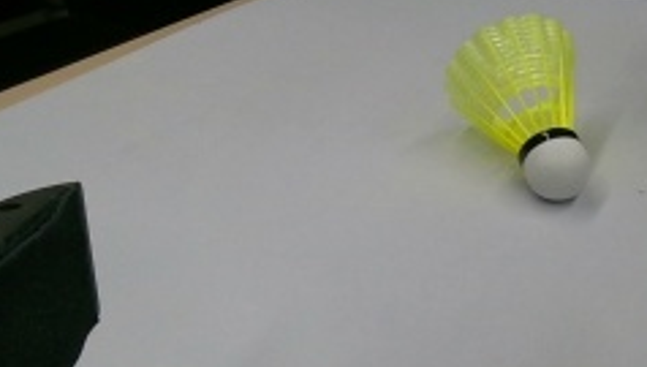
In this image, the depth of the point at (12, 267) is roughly 0.070 meters.
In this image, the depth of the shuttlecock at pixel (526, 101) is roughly 0.257 meters.
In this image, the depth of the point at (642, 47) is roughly 0.382 meters.
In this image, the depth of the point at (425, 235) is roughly 0.241 meters.
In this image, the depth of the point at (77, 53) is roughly 1.203 meters.
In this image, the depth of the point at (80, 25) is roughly 1.358 meters.
